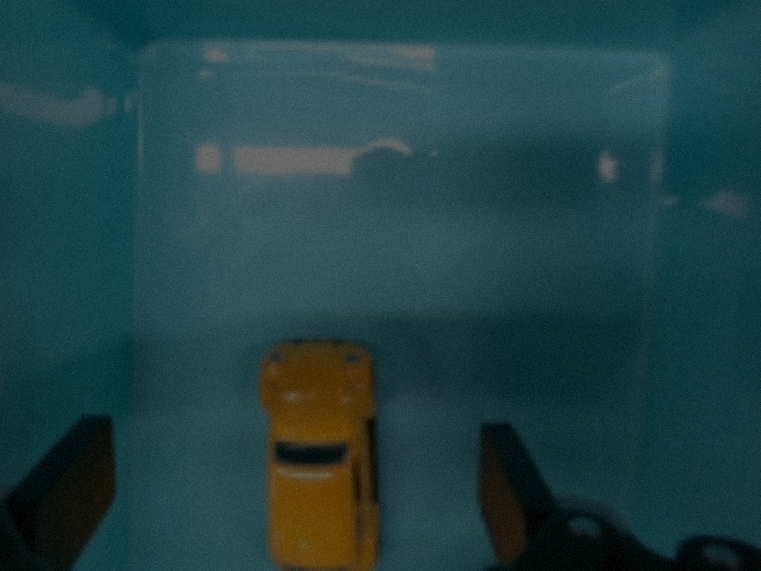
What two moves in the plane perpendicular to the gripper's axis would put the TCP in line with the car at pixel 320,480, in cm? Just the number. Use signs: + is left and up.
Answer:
(-0.4, -4.1)
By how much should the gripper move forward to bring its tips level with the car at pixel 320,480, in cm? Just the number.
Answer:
6.6
